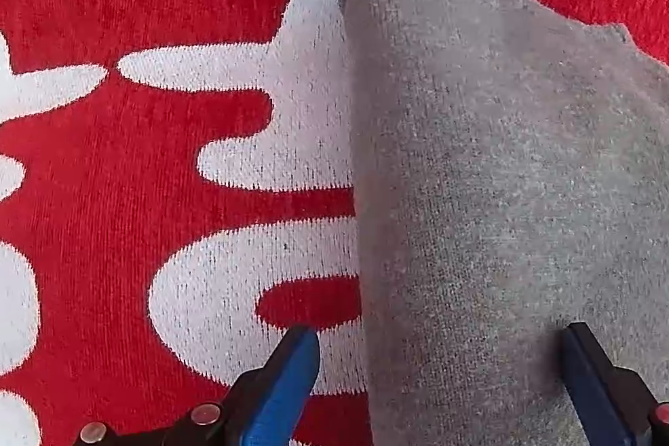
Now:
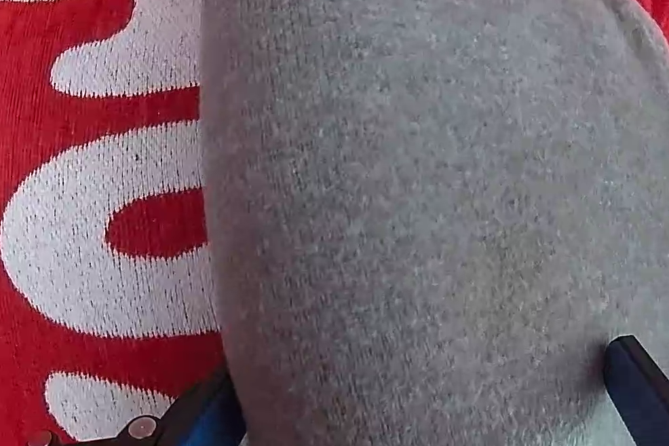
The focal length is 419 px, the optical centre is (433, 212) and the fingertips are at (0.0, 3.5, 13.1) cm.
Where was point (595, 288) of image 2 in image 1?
[659, 372]
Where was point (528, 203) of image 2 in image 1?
[606, 309]
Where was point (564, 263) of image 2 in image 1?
[634, 354]
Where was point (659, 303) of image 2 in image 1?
out of view
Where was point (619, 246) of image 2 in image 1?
out of view
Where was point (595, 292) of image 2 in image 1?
[659, 376]
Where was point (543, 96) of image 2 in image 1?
[623, 221]
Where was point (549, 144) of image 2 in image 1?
[627, 260]
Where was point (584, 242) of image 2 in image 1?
[653, 336]
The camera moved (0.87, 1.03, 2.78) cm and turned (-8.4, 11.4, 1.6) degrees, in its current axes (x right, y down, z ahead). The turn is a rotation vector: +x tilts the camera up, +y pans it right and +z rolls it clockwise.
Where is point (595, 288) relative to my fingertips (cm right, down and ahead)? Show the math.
Same point in image 1: (659, 372)
Lens distortion: too large to triangulate
Depth by eye ~ 12.4 cm
Right of the camera ~ 5.1 cm
Down from the camera ~ 2.4 cm
Offset = (right, down, depth) - fingertips = (5.1, 2.4, 12.4) - (0.0, 3.5, 13.1) = (5.1, -1.1, -0.7) cm
Between the fingers? no
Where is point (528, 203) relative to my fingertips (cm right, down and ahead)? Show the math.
Same point in image 1: (606, 309)
Lens distortion: too large to triangulate
Depth by eye ~ 11.7 cm
Right of the camera = (x - centre x) * depth / focal length = (528 - 433) * 11.7 / 419 = 2.7 cm
Down from the camera = (y - centre y) * depth / focal length = (203 - 212) * 11.7 / 419 = -0.3 cm
Offset = (right, down, depth) - fingertips = (2.7, -0.3, 11.7) - (0.0, 3.5, 13.1) = (2.7, -3.8, -1.4) cm
Between the fingers? no
